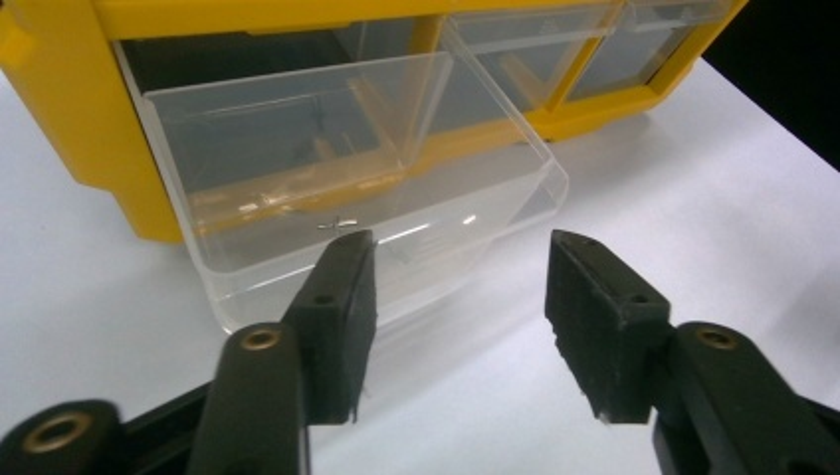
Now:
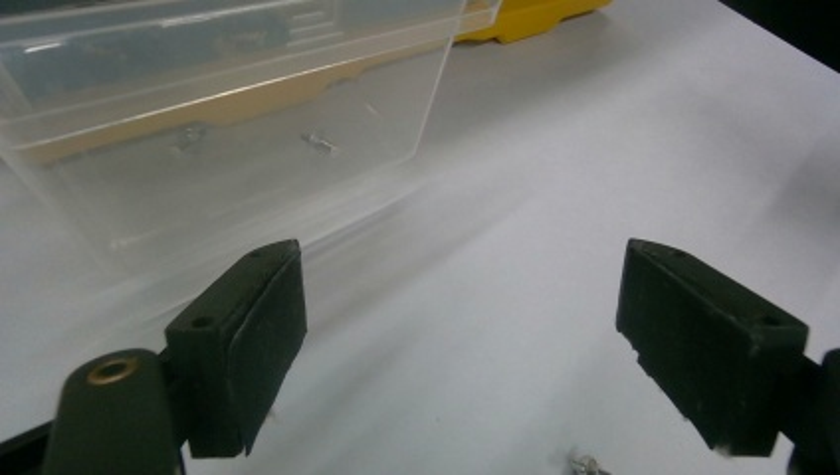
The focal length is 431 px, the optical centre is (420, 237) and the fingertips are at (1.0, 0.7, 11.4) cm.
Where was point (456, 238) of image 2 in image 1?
[494, 334]
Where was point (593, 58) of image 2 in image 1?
[631, 160]
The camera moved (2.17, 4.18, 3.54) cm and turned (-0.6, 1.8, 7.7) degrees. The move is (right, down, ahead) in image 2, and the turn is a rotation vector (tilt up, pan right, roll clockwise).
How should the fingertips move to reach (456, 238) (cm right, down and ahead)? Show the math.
Match in image 1: (494, 334)
Lens distortion: small
With the camera's turn undone = (494, 334) rotated by (0.6, -1.8, -7.7) degrees = (492, 319)
Parallax in y = 319 − 238 = 81 px
Pixels from centre = 319 − 237 = 82 px
Depth = (focal length × move down − pixels from centre × move ahead) ÷ parallax = (431 × 4.18 − 82 × 3.54) ÷ 81 = (1801.58 − 290.28) ÷ 81 = 1511.3 ÷ 81 = 18.7 cm
Right of the camera = (x − centre x) × depth ÷ focal length = (456 − 420) × 18.7 ÷ 431 = 1.6 cm
Down from the camera = (y − centre y) × depth ÷ focal length = (238 − 237) × 18.7 ÷ 431 = 0.0 cm
Offset = (right, down, depth) − fingertips = (1.6, 0.0, 18.7) − (1.0, 0.7, 11.4) = (0.6, -0.7, 7.3) cm
Is that point where the fingertips would close? no
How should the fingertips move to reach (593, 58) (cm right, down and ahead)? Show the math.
Match in image 1: (631, 160)
Lens distortion: small
With the camera's turn undone = (631, 160) rotated by (0.6, -1.8, -7.7) degrees = (603, 130)
Parallax in y = 130 − 58 = 72 px
Pixels from centre = 130 − 237 = -107 px
Depth = (focal length × move down − pixels from centre × move ahead) ÷ parallax = (431 × 4.18 − (-107) × 3.54) ÷ 72 = (1801.58 − (-378.78)) ÷ 72 = 2180.36 ÷ 72 = 30.3 cm
Right of the camera ≈ 12.3 cm
Down from the camera ≈ -12.7 cm
Offset = (right, down, depth) − fingertips = (12.3, -12.7, 30.3) − (1.0, 0.7, 11.4) = (11.3, -13.4, 18.9) cm
Is that point where the fingertips would close? no
